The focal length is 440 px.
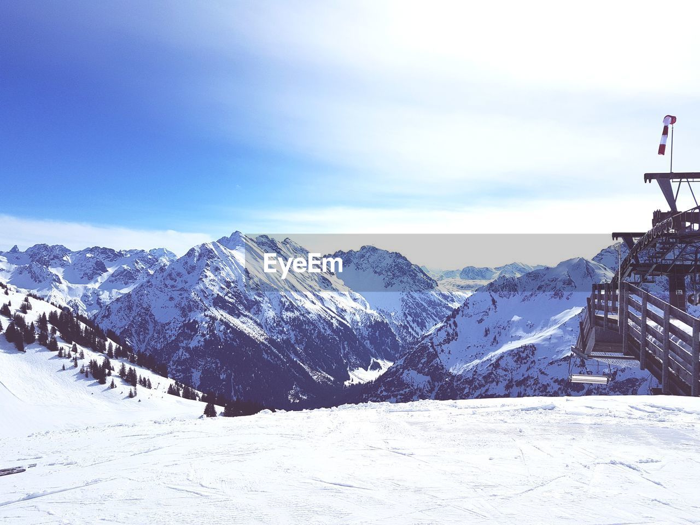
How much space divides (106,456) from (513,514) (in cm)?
891

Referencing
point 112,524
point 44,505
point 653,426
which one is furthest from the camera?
point 653,426

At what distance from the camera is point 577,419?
9625 mm

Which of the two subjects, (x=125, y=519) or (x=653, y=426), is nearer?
(x=125, y=519)

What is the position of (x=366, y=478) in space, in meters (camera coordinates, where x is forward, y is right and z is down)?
(6.75, 0.25, 3.29)

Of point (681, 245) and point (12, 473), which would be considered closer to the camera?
point (12, 473)

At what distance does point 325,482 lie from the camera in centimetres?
664

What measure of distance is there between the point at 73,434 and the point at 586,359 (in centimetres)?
2189

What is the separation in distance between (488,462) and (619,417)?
4.20 metres

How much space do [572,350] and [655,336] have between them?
10.5 metres

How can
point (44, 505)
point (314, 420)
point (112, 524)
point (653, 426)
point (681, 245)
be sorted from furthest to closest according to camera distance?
point (681, 245)
point (314, 420)
point (653, 426)
point (44, 505)
point (112, 524)

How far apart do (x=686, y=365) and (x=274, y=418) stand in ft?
38.6

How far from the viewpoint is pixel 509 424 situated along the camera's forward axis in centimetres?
980

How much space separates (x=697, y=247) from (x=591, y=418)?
11737 millimetres

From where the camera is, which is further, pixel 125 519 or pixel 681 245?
pixel 681 245

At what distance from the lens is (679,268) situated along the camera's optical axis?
1828cm

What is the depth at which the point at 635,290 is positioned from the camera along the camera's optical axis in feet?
49.4

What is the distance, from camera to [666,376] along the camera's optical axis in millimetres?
12883

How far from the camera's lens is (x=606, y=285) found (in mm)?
19031

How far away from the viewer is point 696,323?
11117 mm

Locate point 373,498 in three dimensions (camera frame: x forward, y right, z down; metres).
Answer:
(5.98, 0.31, 3.18)

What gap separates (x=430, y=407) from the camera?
1305 cm

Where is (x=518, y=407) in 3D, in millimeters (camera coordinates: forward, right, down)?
(11555, 4376, 3778)
